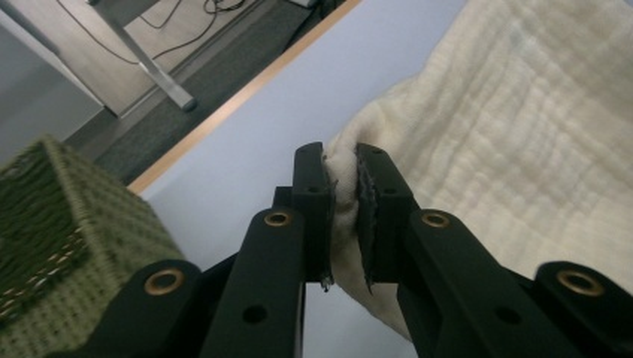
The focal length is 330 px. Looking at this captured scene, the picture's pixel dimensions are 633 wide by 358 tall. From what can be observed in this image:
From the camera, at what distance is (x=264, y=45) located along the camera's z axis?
5.046 ft

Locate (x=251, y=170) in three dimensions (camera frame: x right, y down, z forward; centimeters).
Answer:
(-6.6, -0.9, 32.9)

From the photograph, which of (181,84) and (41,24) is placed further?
(41,24)

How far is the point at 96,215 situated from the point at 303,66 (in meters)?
0.270

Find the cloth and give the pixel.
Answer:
[523, 134]

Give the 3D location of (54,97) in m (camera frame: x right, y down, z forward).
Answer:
(-1.032, -0.321, 1.264)

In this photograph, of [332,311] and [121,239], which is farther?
[332,311]

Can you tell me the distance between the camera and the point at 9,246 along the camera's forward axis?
27.4 centimetres

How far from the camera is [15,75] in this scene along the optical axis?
114.0 centimetres

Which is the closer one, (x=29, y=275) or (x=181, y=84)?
(x=29, y=275)

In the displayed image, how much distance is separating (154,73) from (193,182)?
143.4 centimetres

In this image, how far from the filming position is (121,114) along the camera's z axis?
1.508m

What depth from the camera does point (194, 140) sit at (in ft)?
1.276

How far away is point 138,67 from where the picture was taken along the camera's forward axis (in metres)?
1.667

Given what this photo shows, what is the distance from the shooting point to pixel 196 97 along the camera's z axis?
145.5 centimetres

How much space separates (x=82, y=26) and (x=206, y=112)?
121.6 cm

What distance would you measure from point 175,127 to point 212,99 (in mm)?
201

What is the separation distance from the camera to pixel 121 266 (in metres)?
0.181
